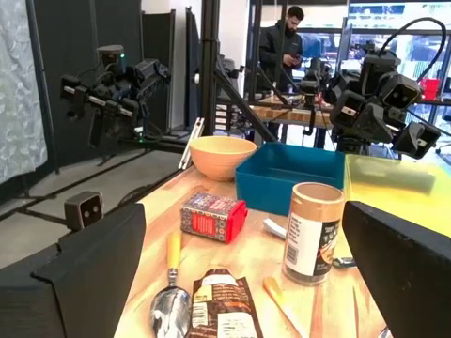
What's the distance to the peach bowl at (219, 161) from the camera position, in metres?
0.625
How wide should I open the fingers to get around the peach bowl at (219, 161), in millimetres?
115
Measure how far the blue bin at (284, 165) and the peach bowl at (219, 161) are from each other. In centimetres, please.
20.6
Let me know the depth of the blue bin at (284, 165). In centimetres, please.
75.6
